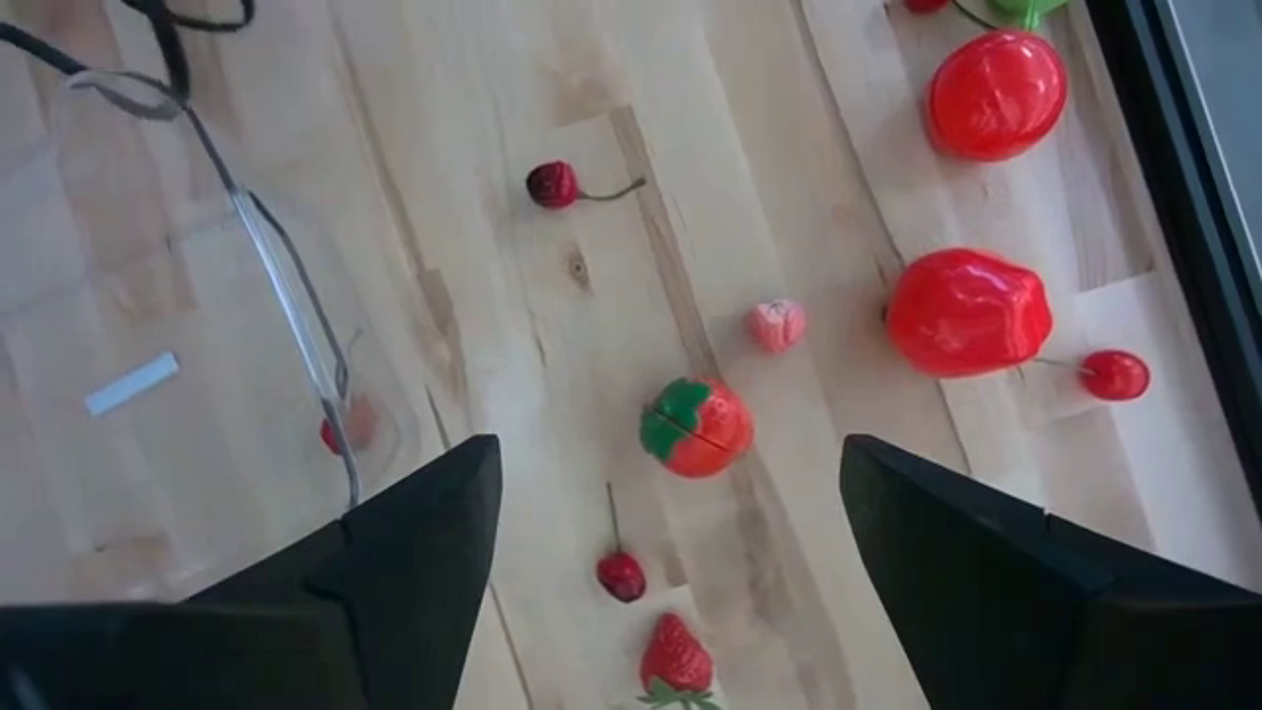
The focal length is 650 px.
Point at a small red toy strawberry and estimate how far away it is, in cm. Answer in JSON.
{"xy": [677, 663], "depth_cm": 27.4}
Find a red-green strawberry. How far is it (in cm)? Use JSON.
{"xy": [699, 423], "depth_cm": 26.0}
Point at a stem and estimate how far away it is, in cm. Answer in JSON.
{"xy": [598, 198], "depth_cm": 30.3}
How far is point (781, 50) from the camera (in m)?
0.309
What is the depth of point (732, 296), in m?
0.304
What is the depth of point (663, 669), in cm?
27.3
